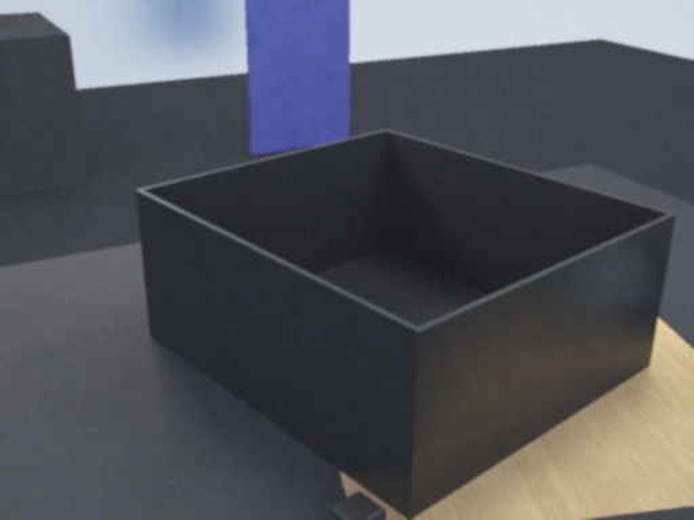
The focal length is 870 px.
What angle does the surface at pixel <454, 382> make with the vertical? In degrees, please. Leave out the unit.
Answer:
0
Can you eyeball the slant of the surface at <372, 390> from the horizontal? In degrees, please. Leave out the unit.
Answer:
90
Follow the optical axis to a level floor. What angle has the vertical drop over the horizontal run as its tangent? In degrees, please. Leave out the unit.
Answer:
24
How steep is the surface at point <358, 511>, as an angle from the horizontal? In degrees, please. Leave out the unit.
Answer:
0
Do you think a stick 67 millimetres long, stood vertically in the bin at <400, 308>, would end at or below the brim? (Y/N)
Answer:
Y.
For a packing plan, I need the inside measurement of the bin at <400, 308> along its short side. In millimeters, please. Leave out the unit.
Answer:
264
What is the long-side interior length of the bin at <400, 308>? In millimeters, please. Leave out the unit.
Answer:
296
